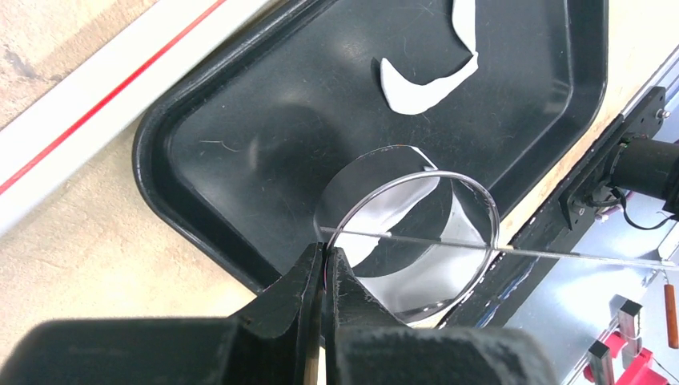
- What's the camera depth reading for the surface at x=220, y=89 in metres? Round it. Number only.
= 0.17
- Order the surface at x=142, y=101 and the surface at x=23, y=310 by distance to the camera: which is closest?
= surface at x=142, y=101
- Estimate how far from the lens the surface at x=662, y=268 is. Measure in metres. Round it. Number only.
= 0.75
